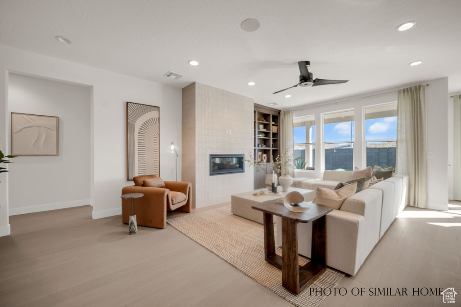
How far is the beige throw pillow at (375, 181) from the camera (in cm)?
323.4
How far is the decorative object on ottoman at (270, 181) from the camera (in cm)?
394.4
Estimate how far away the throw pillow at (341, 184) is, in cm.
242.8
